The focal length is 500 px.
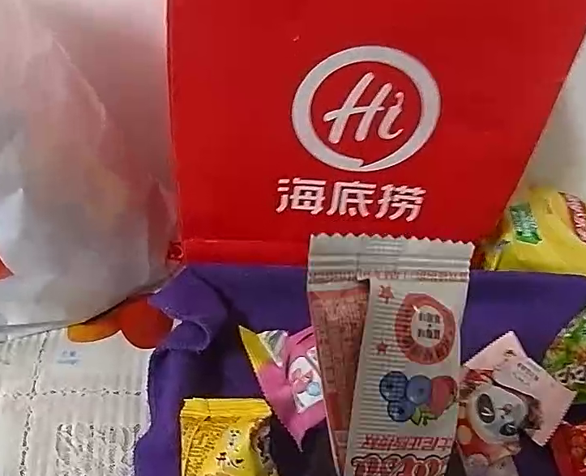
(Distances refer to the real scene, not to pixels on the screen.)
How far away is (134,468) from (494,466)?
0.654ft

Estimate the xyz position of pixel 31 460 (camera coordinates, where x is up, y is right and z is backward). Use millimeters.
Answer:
(-128, -172, -262)

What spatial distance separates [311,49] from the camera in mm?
255

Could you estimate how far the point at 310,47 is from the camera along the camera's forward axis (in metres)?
0.25

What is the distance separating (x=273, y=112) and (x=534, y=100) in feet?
0.51

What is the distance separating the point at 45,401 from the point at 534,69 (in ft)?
1.20

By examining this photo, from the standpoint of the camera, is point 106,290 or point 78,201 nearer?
point 78,201

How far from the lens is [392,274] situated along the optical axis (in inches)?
3.60

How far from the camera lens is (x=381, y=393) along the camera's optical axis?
0.287 ft

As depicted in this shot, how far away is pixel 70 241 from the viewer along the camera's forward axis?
0.29 metres

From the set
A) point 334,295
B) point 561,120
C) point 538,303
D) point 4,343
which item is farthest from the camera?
point 561,120

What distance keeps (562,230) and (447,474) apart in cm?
37.7

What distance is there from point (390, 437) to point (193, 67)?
8.96 inches

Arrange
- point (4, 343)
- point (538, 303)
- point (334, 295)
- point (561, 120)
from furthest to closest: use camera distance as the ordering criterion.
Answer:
point (561, 120) → point (538, 303) → point (4, 343) → point (334, 295)

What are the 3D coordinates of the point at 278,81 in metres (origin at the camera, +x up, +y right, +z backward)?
(0.087, -0.010, -0.267)

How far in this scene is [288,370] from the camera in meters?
0.25

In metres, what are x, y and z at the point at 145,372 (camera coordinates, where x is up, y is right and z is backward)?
(-0.086, -0.101, -0.317)

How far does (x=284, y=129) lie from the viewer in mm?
289

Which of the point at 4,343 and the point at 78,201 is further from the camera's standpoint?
the point at 4,343

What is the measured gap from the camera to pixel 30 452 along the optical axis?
0.27m

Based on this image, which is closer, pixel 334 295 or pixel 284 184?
pixel 334 295

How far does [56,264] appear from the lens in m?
0.29

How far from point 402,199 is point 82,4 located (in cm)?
27.9
